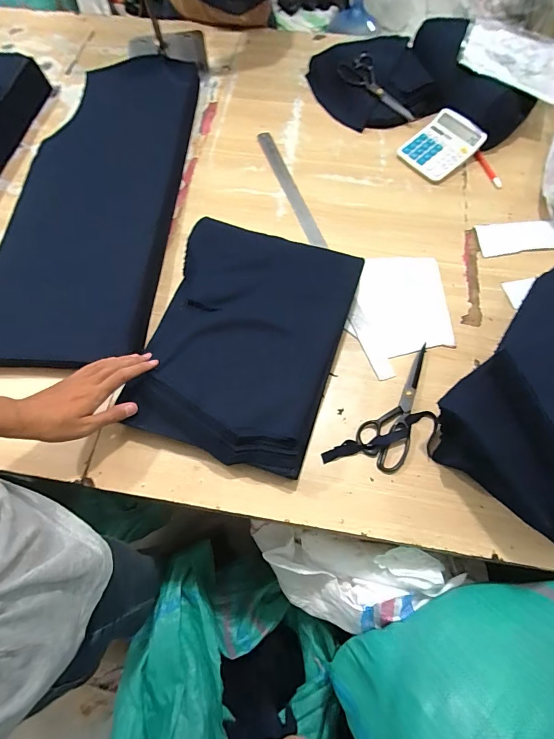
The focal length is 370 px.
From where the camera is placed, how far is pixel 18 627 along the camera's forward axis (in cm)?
32.5

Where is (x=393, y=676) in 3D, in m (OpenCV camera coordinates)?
(0.157, 0.415, 0.482)

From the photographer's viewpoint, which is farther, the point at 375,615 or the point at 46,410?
the point at 375,615

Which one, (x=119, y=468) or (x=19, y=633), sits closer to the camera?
(x=19, y=633)

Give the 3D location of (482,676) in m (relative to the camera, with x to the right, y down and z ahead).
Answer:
(0.239, 0.358, 0.413)

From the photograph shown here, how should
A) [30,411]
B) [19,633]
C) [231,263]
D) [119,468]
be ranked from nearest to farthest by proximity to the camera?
[19,633], [30,411], [119,468], [231,263]

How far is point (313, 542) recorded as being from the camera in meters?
0.613

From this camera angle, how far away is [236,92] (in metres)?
0.920

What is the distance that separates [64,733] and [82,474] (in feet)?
2.466

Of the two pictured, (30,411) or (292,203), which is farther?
(292,203)

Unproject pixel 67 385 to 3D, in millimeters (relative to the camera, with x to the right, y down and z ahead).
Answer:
(-287, 23, 510)

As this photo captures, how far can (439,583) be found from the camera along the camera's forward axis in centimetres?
53.3

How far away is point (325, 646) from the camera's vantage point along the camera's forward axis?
734 mm

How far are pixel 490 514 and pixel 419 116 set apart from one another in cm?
87.4

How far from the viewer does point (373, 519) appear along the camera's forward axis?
0.520 m

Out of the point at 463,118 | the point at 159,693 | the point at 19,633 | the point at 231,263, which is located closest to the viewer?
the point at 19,633

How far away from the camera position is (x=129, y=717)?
2.184 ft

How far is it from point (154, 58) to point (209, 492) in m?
0.971

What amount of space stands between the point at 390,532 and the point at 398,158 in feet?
2.566

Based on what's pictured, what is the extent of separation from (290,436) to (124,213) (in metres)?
0.681

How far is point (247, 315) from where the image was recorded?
1.915 ft

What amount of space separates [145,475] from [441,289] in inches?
23.97

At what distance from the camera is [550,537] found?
50.1cm
